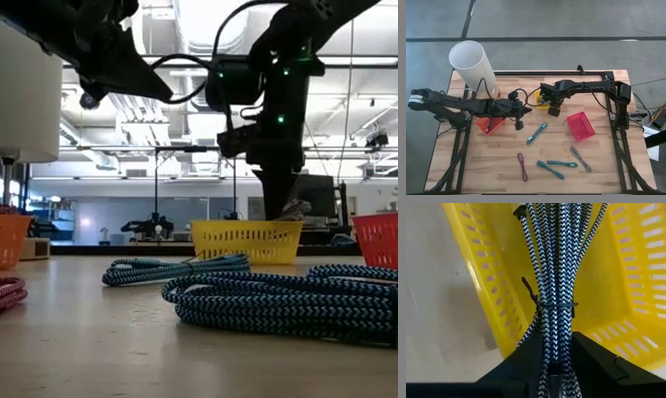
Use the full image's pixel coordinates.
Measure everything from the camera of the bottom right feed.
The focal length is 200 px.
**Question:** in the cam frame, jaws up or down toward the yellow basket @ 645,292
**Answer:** up

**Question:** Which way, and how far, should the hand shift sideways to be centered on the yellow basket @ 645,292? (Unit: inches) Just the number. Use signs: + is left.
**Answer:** -2.8

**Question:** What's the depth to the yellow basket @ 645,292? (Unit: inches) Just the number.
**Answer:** 6.0

